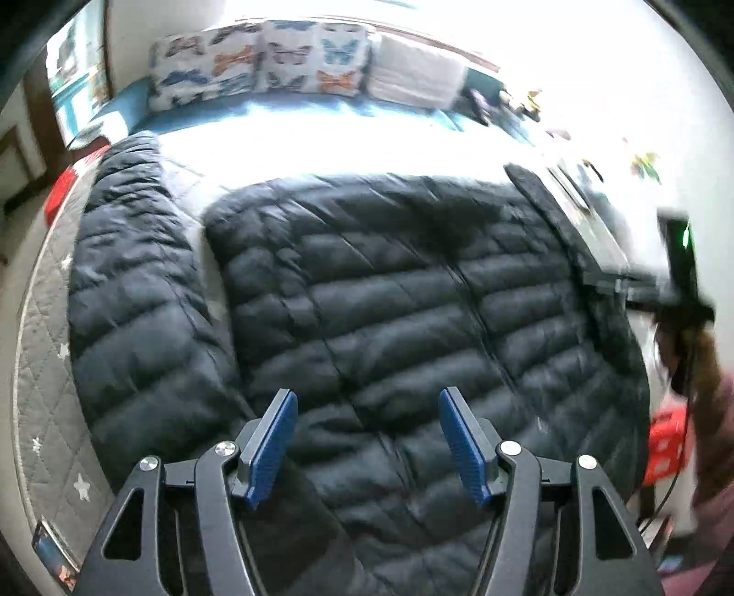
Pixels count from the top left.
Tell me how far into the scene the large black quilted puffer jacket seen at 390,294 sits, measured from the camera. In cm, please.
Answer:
23.8
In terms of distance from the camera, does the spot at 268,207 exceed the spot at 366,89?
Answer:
no
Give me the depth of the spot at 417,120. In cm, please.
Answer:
122.9
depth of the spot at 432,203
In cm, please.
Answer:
28.8
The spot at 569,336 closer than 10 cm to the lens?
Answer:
no
